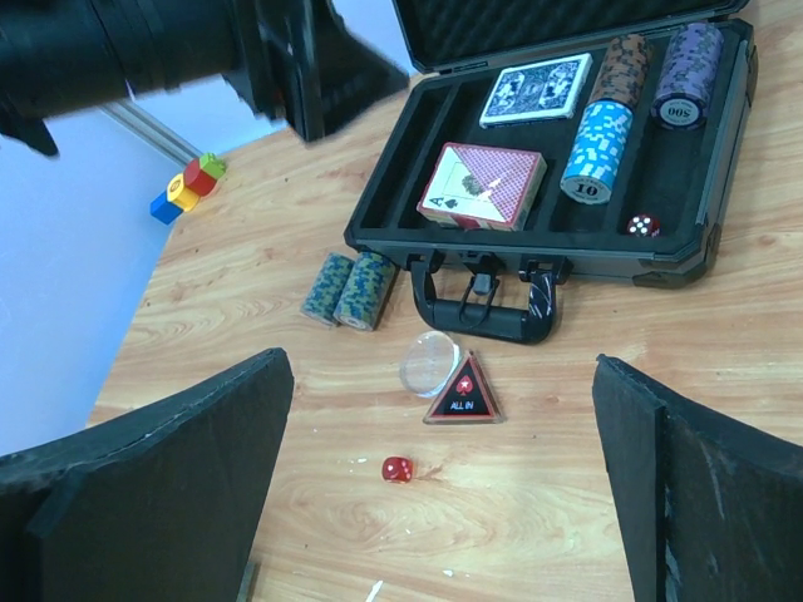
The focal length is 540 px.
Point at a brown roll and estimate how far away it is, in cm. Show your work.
Pixel: (627, 59)
Opposite edges: (600, 63), (643, 78)
Apparent size = √((643 - 600)² + (78 - 63)²) = 46 px
True size ≈ 3.5 cm
Depth = focal length · true size / apparent size = 540 · 3.5 / 46 = 41.1 cm
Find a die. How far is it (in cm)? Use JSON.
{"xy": [398, 467], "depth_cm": 41.6}
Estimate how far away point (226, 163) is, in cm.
88.1
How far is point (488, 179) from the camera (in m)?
0.431
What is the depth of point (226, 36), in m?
0.273
